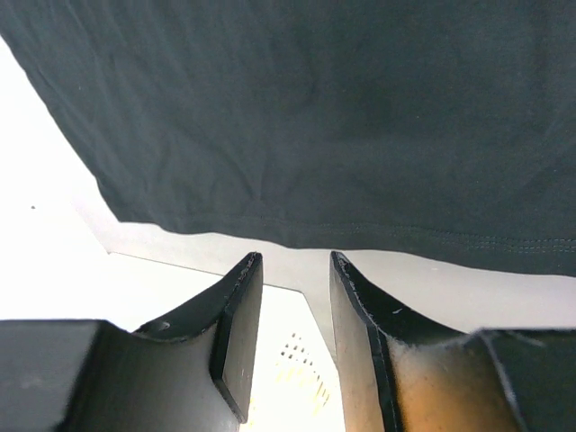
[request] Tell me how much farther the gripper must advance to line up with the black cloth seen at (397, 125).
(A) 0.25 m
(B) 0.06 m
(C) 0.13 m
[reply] B
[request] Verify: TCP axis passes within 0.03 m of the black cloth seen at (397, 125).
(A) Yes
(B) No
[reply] B
